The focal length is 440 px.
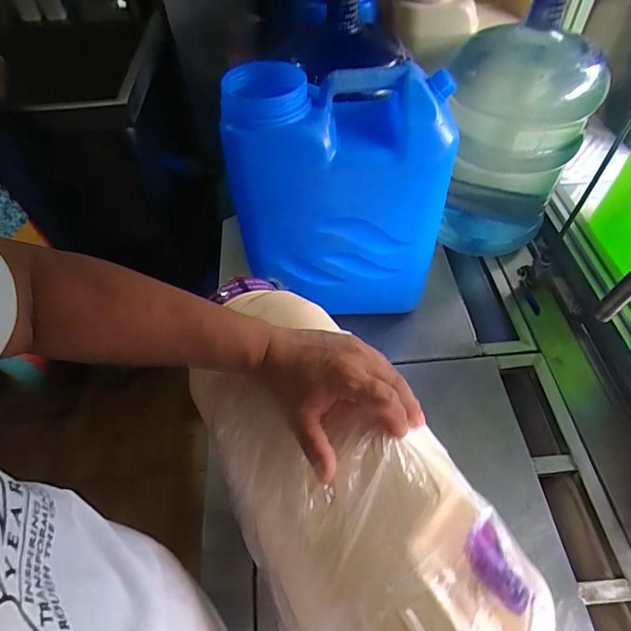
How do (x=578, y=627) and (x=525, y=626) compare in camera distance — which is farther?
(x=578, y=627)

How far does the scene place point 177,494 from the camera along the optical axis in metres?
1.40

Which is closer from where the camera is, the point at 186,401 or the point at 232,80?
the point at 232,80

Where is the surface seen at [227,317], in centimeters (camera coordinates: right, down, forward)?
(-7.8, 0.1, 39.2)

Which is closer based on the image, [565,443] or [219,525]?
[219,525]

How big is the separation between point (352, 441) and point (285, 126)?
42.4 centimetres

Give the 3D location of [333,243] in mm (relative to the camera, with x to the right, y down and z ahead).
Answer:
(29, -117, 721)

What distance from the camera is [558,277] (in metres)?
0.98

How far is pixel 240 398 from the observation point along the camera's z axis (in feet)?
1.38

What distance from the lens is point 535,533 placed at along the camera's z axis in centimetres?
65.3

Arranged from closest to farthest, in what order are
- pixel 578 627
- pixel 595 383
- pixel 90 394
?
pixel 578 627 < pixel 595 383 < pixel 90 394

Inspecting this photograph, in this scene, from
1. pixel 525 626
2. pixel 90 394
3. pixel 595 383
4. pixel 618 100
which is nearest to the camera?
pixel 525 626

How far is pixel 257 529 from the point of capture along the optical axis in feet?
1.24

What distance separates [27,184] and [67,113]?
1.262 feet

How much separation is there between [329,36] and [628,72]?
813 mm

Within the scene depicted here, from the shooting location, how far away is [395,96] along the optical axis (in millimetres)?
646

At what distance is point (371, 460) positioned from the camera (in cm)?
37.1

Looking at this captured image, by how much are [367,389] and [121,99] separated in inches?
37.75

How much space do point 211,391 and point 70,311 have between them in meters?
0.15

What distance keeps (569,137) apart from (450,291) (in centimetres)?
36.3

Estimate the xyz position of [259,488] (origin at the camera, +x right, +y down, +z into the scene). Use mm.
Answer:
(-50, 152, 392)

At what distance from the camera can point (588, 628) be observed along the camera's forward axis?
0.59 m

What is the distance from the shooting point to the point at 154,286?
0.38 meters
